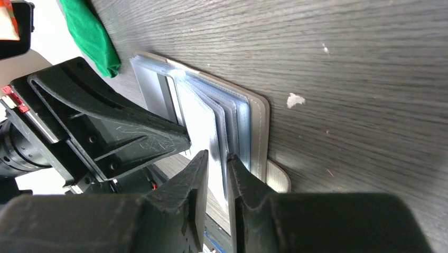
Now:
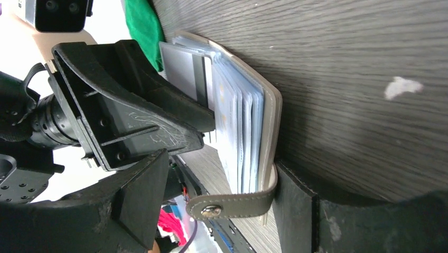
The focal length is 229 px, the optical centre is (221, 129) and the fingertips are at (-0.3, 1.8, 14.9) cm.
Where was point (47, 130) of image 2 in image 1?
[9, 161]
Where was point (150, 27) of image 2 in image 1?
[96, 34]
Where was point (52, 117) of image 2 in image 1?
[14, 148]
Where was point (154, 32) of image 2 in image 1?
[100, 40]
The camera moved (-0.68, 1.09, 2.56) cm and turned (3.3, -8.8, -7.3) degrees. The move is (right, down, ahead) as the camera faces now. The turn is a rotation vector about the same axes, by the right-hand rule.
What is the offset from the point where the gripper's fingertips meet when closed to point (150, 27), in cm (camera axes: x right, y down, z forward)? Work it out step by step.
Same point in image 1: (96, 34)
Lens distortion: small
With the camera's turn undone = (96, 34) rotated by (-3.3, 8.8, 7.3) degrees = (151, 43)
Shift in y = 43 − 27 = 16 px
Pixels from centre = 43 − 129 = -86 px
Depth = (focal length × move down − pixels from centre × move ahead) / shift = (229 × 1.09 − (-86) × 2.56) / 16 = (249.61 − (-220.16)) / 16 = 469.77 / 16 = 29.4 cm
Right of the camera ≈ -9.1 cm
Down from the camera ≈ -13.3 cm
Offset = (right, down, depth) − fingertips = (-9.1, -13.3, 29.4) − (-0.3, 1.8, 14.9) = (-8.8, -15.1, 14.5) cm
Between the fingers? no
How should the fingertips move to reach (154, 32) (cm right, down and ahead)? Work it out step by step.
Same point in image 1: (100, 40)
Lens distortion: small, but the shift is too small to rely on once the turn is undone
Depth ≈ 29.4 cm
Right of the camera = (x − centre x) × depth / focal length = (154 − 221) × 29.4 / 229 = -8.6 cm
Down from the camera = (y − centre y) × depth / focal length = (32 − 129) × 29.4 / 229 = -12.5 cm
Offset = (right, down, depth) − fingertips = (-8.6, -12.5, 29.4) − (-0.3, 1.8, 14.9) = (-8.3, -14.3, 14.5) cm
Between the fingers? no
